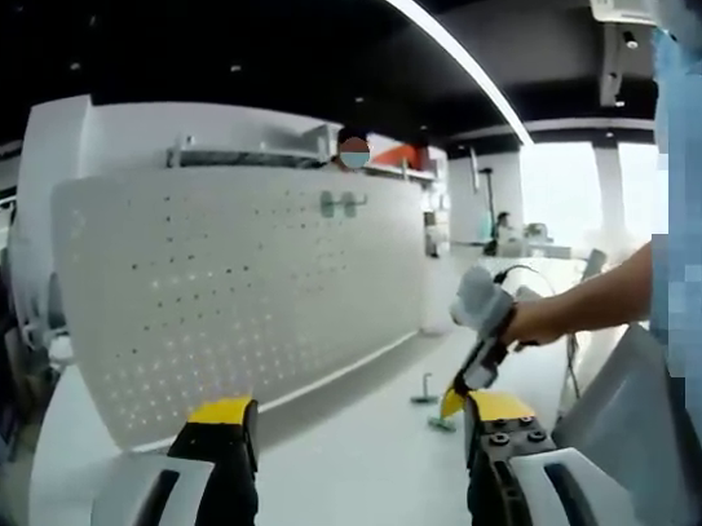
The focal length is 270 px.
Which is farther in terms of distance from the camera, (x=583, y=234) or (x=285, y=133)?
(x=583, y=234)

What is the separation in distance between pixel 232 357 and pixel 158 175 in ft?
0.871

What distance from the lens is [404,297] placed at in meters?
0.620

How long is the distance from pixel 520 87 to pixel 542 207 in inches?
94.02

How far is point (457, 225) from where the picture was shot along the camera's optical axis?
5.145 meters

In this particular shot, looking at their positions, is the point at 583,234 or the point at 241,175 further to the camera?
the point at 583,234

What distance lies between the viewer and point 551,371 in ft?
1.255

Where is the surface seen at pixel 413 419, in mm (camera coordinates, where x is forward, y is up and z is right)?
(344, -226, 89)

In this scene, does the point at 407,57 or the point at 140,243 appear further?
the point at 407,57

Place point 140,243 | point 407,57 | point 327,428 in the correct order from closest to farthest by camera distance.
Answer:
point 140,243 < point 327,428 < point 407,57

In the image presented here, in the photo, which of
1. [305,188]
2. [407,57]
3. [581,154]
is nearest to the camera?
[305,188]

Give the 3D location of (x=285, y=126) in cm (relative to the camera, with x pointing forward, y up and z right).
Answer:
(298.0, 166.5, -80.6)

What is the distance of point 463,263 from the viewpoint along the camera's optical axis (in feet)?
5.458

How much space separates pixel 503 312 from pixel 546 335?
66mm

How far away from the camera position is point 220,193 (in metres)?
0.329

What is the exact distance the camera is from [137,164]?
6.311ft

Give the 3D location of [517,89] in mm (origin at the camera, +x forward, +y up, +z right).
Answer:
(2898, 2589, 2433)

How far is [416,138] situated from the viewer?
449.6 centimetres

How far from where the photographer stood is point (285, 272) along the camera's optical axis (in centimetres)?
40.6

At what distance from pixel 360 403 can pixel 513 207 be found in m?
5.448

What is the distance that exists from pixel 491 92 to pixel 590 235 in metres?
3.363

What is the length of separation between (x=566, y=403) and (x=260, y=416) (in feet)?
1.619

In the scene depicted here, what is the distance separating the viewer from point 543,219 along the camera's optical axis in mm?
4247
